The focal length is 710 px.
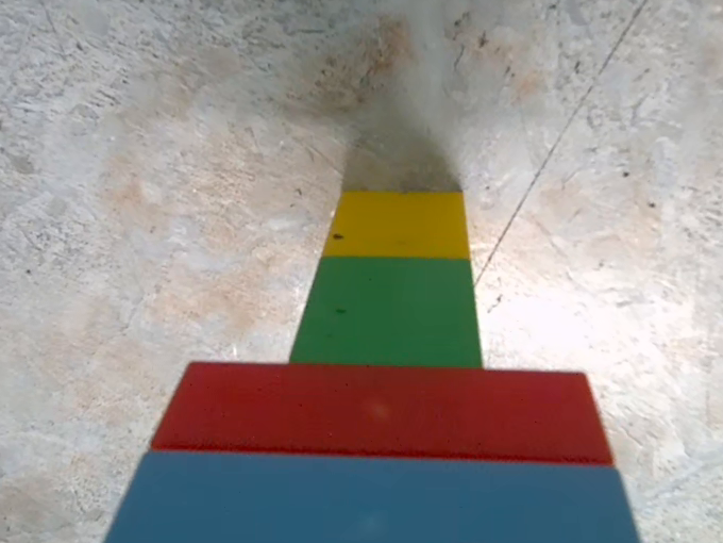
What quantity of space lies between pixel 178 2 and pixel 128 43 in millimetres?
16

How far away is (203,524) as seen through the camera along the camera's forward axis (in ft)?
0.286

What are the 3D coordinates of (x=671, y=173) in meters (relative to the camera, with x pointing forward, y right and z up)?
(0.175, 0.077, 0.023)

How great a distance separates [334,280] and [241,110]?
58 mm

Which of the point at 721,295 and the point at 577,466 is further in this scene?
the point at 721,295

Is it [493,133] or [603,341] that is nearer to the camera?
[493,133]

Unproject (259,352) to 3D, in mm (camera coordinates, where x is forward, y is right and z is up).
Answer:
(209, -29, -22)

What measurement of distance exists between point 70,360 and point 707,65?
188 mm

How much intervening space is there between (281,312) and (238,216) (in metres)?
0.028

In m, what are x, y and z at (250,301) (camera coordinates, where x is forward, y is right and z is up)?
(0.201, -0.031, -0.008)

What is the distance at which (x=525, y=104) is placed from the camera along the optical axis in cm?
17.2

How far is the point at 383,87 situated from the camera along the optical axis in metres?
0.173

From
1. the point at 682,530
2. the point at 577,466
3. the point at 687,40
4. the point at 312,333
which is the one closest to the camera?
the point at 577,466

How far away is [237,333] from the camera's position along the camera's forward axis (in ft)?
0.677

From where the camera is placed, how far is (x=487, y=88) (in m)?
0.171

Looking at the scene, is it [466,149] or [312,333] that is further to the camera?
[466,149]

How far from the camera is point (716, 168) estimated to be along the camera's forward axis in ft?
0.570

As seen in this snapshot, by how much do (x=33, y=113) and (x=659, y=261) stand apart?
16.6cm

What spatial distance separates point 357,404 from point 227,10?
0.346 ft

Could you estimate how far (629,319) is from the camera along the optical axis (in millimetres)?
193

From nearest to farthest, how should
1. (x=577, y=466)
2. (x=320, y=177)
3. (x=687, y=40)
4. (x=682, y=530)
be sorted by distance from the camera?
(x=577, y=466) → (x=687, y=40) → (x=320, y=177) → (x=682, y=530)

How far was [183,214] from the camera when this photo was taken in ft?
0.631

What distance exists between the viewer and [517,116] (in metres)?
0.173
